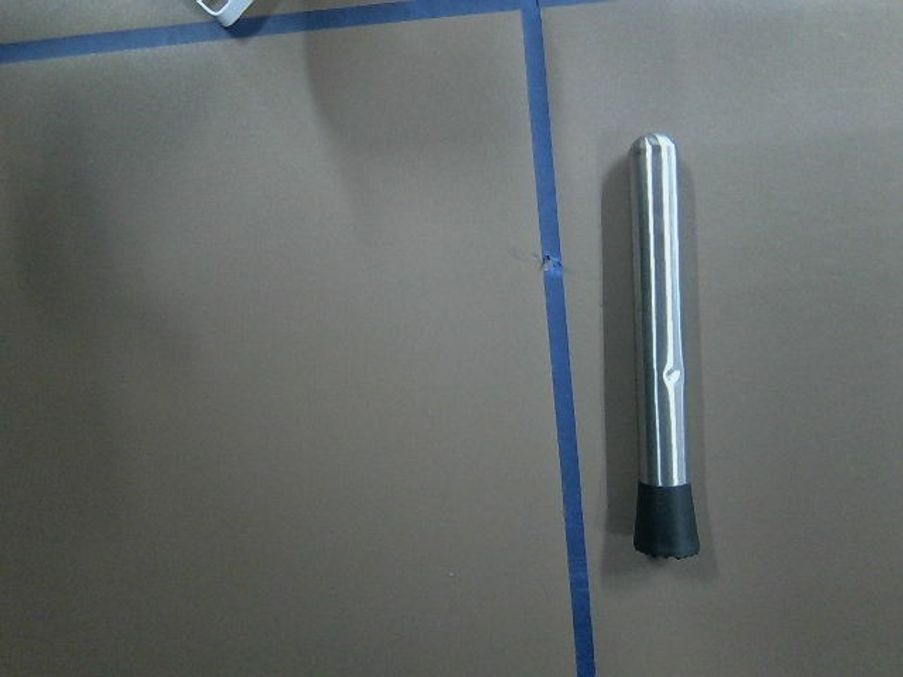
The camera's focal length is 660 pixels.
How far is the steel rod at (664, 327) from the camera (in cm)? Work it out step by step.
Real size: about 20.6 cm
Endpoints: (663, 135), (666, 557)
Size in pixels = sqrt((666 - 663)^2 + (557 - 135)^2) = 422 px
Distance from the camera = focal length * real size / size in pixels = 660 * 20.6 / 422 = 32.2 cm
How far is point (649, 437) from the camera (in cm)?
32.6
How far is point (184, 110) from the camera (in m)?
0.335
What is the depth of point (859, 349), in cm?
34.0
